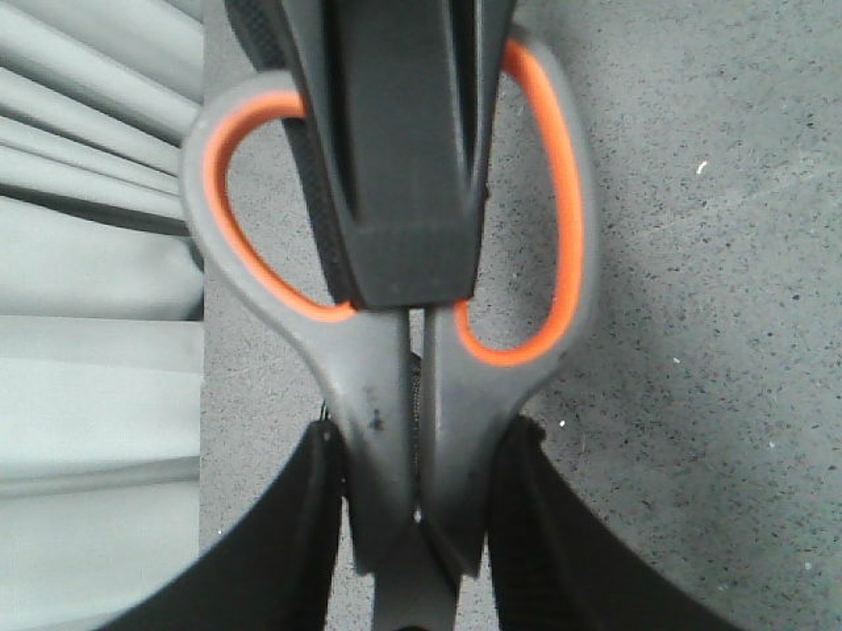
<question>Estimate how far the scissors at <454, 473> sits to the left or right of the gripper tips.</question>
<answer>Estimate: 6 millimeters right.</answer>
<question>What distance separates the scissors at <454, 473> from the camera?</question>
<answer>It's 106 millimeters away.</answer>
